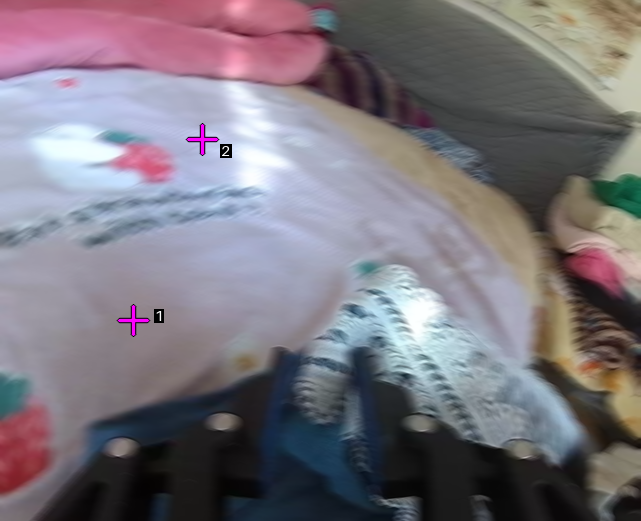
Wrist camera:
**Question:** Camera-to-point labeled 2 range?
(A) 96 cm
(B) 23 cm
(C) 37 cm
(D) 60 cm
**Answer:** (C) 37 cm

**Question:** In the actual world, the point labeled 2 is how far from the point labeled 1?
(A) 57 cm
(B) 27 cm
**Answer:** (B) 27 cm

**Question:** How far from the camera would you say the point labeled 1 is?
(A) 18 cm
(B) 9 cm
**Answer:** (A) 18 cm

